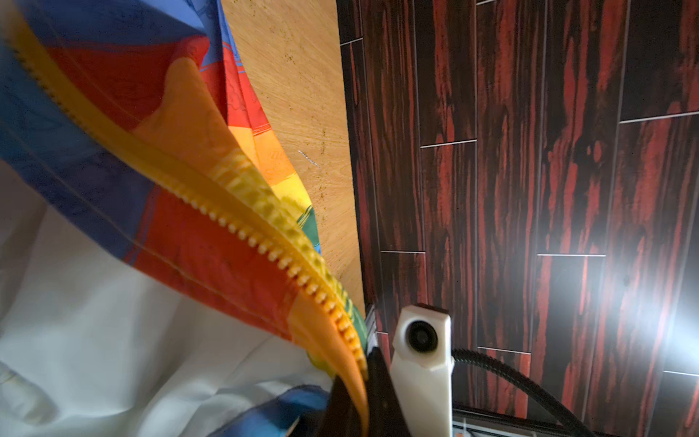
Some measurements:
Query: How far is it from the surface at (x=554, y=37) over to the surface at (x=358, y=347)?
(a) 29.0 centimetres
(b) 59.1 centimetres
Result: b
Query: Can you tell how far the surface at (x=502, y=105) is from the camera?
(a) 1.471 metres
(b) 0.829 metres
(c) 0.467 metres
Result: c
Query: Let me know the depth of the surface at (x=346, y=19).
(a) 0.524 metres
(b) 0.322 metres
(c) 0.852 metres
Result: a
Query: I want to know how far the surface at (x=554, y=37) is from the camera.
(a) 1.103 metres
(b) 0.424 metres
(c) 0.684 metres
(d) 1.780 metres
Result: b
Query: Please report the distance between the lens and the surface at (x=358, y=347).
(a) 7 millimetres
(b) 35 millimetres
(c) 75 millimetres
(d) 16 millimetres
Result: c
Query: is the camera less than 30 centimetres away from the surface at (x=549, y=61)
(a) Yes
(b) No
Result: b
